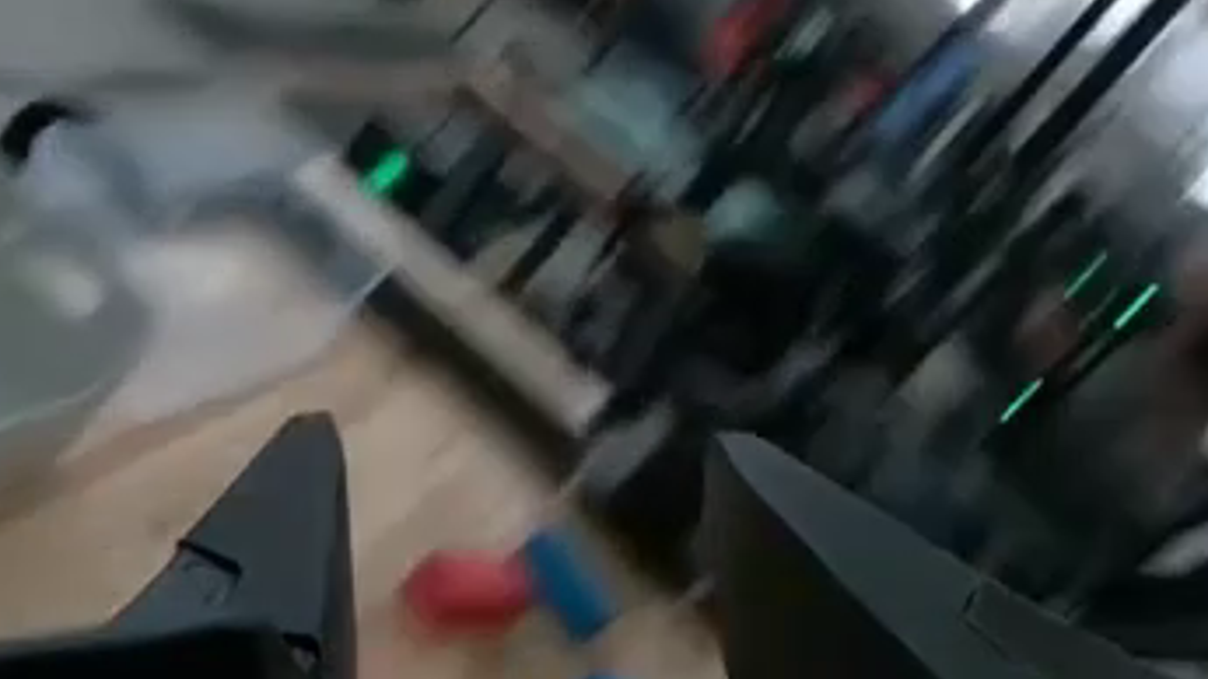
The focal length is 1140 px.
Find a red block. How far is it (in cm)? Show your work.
Location: (470, 593)
Edges: (404, 591), (530, 591)
Size in pixels = 530 - 404 = 126 px
Physical size ≈ 6.7 cm
Depth = focal length × physical size / size in pixels = 1140 × 6.7 / 126 = 60.6 cm
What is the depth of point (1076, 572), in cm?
203.6
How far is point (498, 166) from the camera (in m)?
1.920
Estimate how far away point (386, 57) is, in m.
4.726
